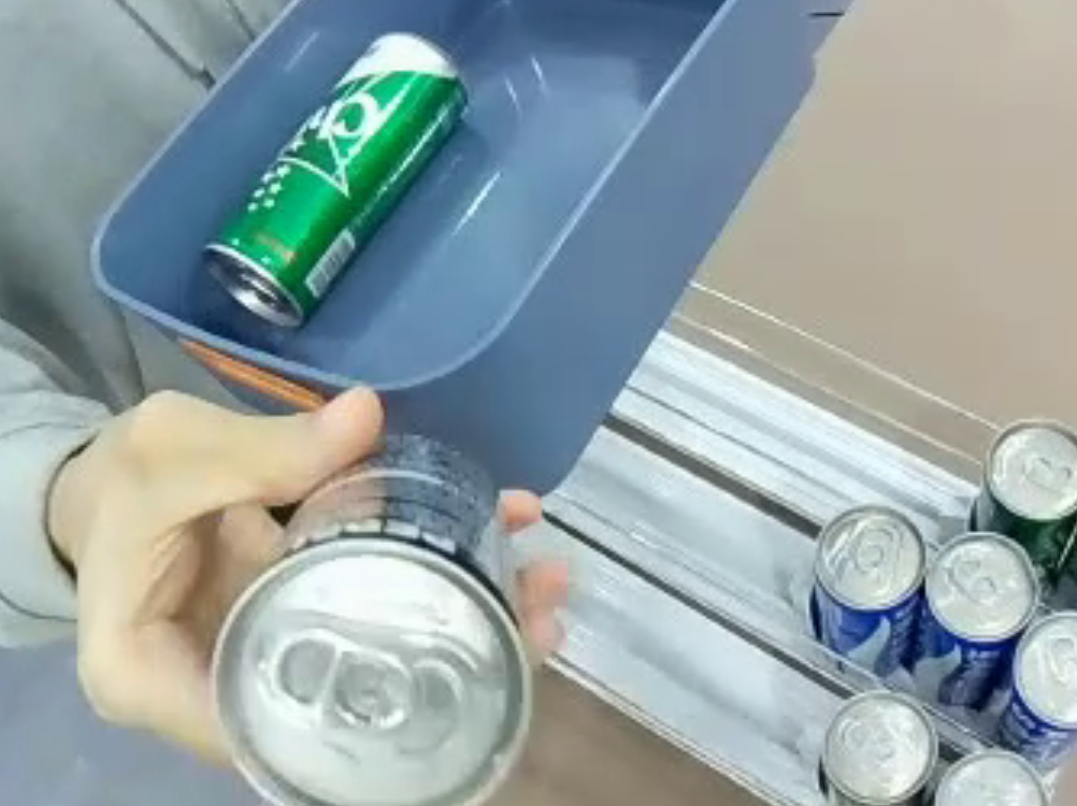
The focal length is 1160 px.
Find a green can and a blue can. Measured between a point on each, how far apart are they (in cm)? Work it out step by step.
Green can: pixel (385, 117), depth ≈ 48.1 cm
Blue can: pixel (981, 591), depth ≈ 48.3 cm
Gap in the image plane ≈ 33.3 cm
Depth gap = 48.3 - 48.1 = 0.2 cm
Distance = √(gap in the image plane² + depth gap²) = √(33.3² + 0.2²) = 33.3 cm
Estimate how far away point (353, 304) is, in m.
0.507
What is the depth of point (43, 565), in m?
0.363
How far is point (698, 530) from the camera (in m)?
0.678
